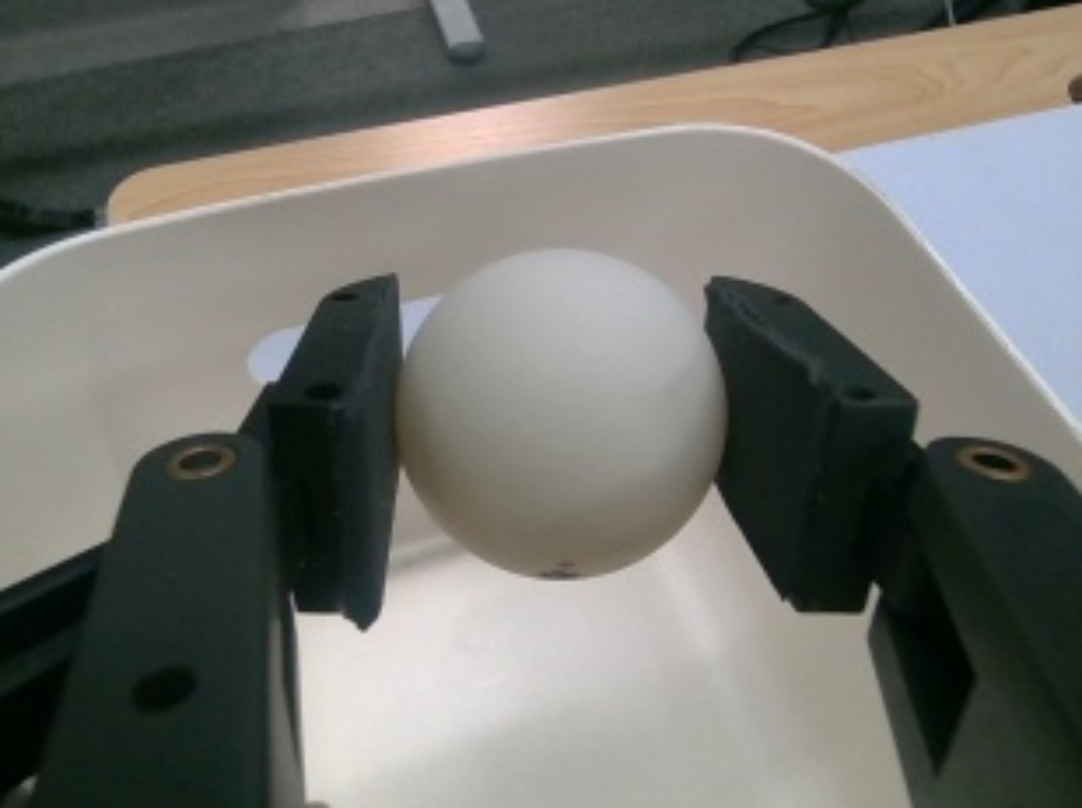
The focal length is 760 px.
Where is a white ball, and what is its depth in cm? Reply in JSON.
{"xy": [562, 390], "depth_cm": 9.8}
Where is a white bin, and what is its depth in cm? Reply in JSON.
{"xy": [625, 697], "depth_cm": 23.7}
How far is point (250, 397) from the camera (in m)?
0.184
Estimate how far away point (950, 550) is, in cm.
6.9
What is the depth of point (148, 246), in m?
0.142
